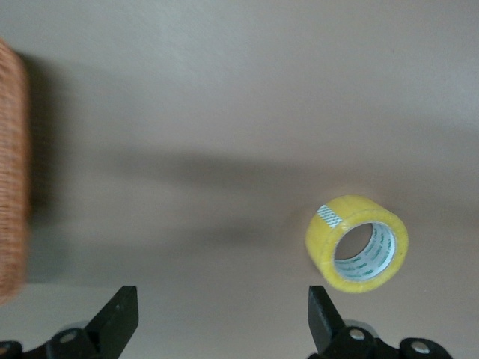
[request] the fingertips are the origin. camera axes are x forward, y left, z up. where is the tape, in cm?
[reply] (19.7, -16.1, -5.1)
